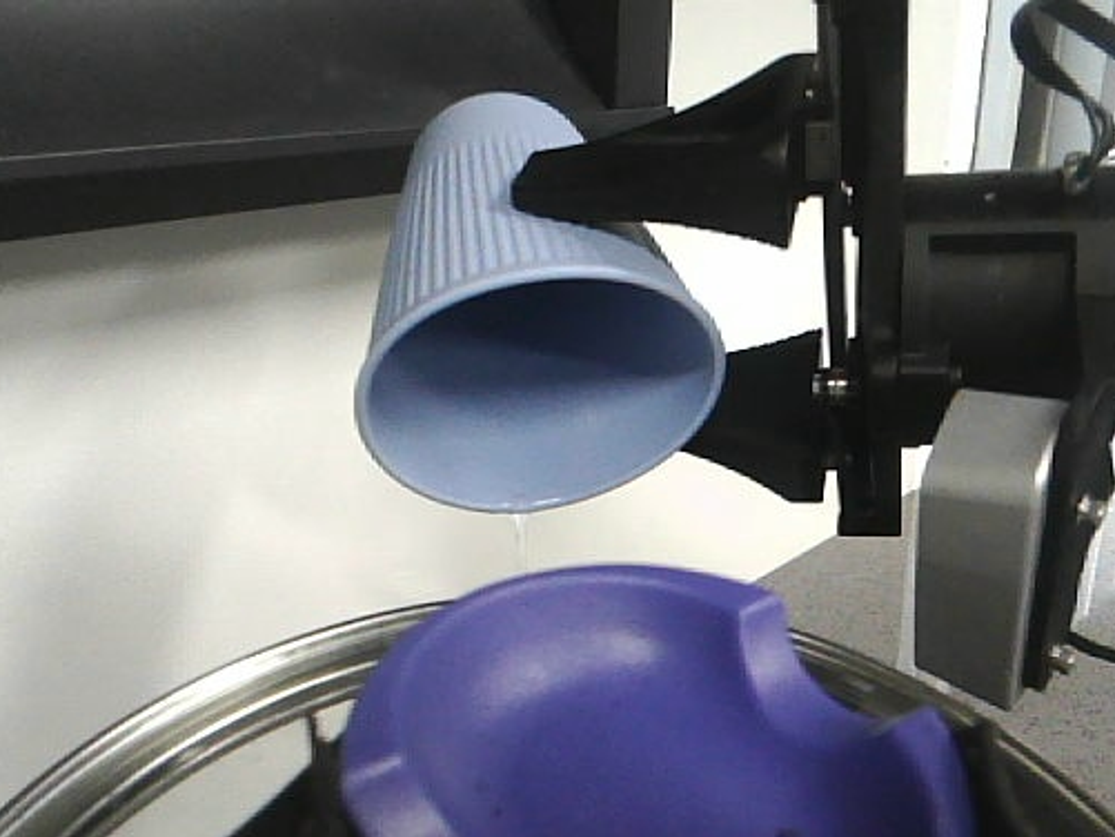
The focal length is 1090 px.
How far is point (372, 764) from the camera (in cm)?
9.0
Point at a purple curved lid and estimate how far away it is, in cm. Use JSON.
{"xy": [615, 802], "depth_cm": 9.9}
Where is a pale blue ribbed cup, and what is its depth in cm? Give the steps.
Location: (546, 361)
Edges: (404, 192), (612, 486)
Apparent span = sqrt((612 - 404)^2 + (486 - 192)^2) = 360 px
Physical span: about 9.6 cm
Distance from the camera = focal length * physical span / apparent span = 1090 * 9.6 / 360 = 29.1 cm
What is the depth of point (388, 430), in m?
0.270
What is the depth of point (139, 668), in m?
0.436
